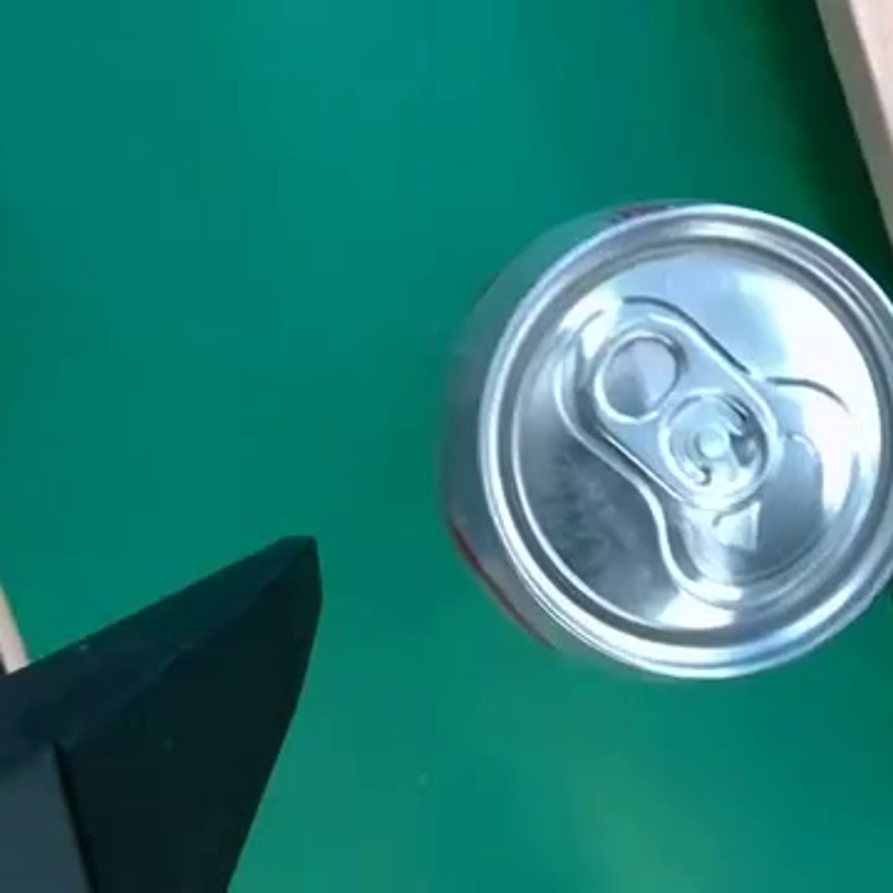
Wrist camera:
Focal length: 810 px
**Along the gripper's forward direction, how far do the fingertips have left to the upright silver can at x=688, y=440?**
~1.5 centimeters

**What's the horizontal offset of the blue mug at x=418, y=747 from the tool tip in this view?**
not in this picture

